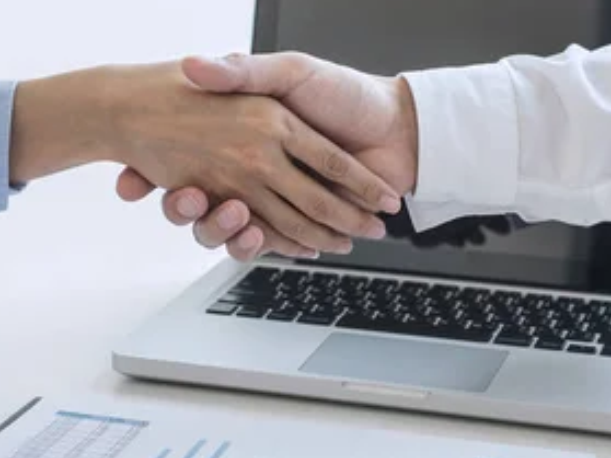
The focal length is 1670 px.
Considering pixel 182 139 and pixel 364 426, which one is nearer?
pixel 364 426

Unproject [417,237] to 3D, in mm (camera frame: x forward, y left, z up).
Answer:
(1400, -93, -7)

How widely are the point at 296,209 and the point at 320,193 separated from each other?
0.04m

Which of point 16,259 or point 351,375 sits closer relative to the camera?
point 351,375

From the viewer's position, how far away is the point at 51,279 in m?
2.46

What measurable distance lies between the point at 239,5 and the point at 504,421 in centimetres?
170

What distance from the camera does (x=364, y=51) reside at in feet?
4.66

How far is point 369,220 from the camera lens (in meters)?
1.33

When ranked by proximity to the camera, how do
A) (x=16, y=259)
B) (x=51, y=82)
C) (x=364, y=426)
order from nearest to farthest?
1. (x=364, y=426)
2. (x=51, y=82)
3. (x=16, y=259)

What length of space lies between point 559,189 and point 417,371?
7.2 inches

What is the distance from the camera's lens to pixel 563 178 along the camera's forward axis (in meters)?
1.24

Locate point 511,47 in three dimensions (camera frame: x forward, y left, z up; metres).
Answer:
(1.39, -0.17, 0.15)

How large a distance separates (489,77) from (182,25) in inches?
55.5

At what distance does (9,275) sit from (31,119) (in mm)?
1132

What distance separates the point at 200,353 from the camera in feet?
3.90

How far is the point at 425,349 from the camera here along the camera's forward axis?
1218 mm

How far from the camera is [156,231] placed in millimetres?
2662

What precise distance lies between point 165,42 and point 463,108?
1.39m

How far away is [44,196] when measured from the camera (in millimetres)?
2432

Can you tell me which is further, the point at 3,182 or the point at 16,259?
the point at 16,259

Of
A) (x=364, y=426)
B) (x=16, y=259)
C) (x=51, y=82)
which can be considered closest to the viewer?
(x=364, y=426)

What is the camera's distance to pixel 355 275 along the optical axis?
54.9 inches

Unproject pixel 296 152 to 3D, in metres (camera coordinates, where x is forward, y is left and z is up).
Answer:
(1.33, 0.01, 0.06)
